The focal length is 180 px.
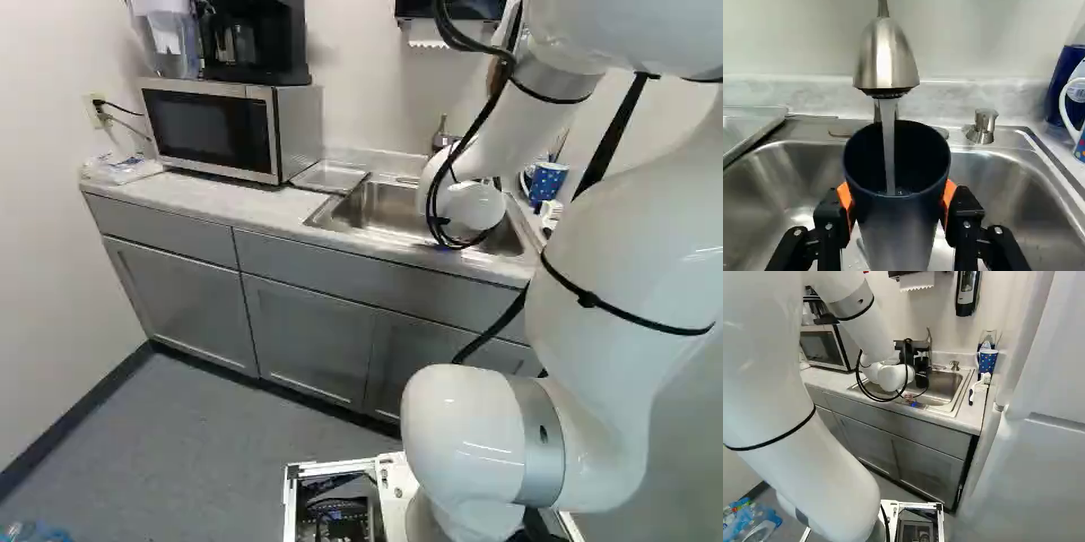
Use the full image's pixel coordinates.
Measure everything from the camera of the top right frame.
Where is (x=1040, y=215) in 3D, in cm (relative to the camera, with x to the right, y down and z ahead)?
(21.2, 12.6, 28.7)

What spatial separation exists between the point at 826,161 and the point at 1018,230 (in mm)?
392

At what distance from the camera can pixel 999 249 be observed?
108mm

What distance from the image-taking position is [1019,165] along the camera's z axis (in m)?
0.325

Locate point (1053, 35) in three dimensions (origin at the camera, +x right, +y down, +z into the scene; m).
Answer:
(0.295, -0.199, 0.382)

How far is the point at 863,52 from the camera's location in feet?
0.473

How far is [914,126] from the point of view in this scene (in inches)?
5.89

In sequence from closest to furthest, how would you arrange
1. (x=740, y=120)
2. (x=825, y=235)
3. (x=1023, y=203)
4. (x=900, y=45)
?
(x=825, y=235) → (x=900, y=45) → (x=1023, y=203) → (x=740, y=120)

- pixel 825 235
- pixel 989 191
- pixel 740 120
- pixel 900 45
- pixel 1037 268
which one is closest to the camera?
pixel 825 235

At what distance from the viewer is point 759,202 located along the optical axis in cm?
36.1

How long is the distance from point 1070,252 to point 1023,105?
300 mm

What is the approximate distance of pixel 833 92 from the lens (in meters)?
0.451

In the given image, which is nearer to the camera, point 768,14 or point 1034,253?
point 1034,253

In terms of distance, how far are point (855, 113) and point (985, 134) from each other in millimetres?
304

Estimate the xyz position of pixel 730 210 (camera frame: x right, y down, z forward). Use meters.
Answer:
(-0.316, 0.137, 0.310)

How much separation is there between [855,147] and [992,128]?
30.4 centimetres

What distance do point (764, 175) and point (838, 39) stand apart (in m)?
0.335

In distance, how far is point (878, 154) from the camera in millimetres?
152

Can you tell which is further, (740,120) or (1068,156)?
(740,120)

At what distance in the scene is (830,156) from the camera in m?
0.384

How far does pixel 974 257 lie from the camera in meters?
0.101

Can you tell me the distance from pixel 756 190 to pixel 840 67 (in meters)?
0.327

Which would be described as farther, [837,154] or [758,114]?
[758,114]
